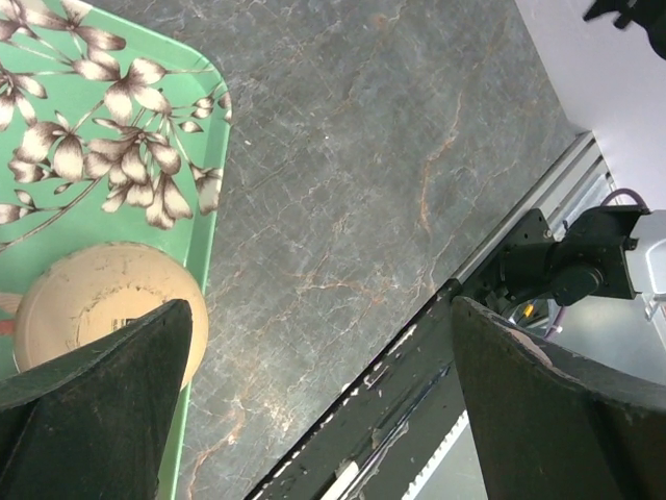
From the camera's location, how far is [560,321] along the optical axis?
1.896 ft

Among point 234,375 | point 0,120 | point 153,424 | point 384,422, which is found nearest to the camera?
point 153,424

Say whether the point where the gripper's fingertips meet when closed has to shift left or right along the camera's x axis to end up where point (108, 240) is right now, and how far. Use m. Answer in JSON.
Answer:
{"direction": "left", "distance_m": 0.148}

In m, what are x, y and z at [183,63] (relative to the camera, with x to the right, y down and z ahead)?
(-0.113, -0.141, 0.337)

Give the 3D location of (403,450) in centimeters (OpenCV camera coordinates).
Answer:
(6.6, 18.9, 42.3)

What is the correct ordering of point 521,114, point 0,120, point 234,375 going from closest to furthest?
point 0,120 → point 234,375 → point 521,114

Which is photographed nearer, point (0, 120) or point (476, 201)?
point (0, 120)

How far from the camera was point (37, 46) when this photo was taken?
0.290 m

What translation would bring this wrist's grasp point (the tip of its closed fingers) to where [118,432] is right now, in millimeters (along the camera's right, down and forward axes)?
(-41, 20, -54)

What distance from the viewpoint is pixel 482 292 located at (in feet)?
1.637

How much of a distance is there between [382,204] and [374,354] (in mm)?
144

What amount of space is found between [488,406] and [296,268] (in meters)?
0.280

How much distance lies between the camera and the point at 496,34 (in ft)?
1.896

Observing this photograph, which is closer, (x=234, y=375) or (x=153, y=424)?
(x=153, y=424)

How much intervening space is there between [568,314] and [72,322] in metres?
0.580

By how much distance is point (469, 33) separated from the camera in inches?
21.53

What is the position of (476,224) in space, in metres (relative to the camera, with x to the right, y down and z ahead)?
(0.163, -0.029, 0.516)

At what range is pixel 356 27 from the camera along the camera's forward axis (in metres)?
0.448

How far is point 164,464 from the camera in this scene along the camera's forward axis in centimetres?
30.1

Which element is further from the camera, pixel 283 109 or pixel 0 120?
pixel 283 109

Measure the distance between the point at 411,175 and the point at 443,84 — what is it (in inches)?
4.96

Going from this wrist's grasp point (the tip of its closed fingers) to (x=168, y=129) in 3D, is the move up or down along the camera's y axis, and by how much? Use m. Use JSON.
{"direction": "up", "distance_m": 0.108}

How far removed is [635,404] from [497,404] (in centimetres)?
4.7

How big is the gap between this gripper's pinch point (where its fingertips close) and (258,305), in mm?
222

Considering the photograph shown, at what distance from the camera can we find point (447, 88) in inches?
20.24

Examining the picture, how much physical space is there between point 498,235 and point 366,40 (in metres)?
0.268

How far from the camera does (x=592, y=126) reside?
2.194ft
